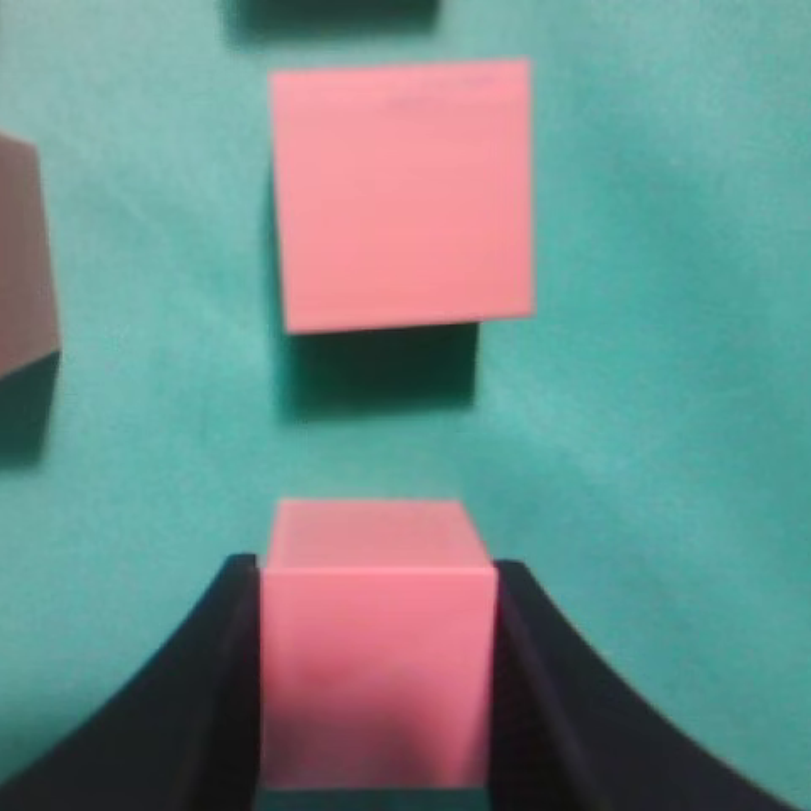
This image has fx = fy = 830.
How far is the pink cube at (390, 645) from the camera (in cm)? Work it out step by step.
Real span ~ 3.0 cm
Edges: (262, 645), (494, 645)
Span in pixels = 494 - 262 = 232 px
Depth = focal length * real span / span in pixels = 830 * 3.0 / 232 = 10.7 cm
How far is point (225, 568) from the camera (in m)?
0.111
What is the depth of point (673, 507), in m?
0.138
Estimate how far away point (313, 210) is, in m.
0.097
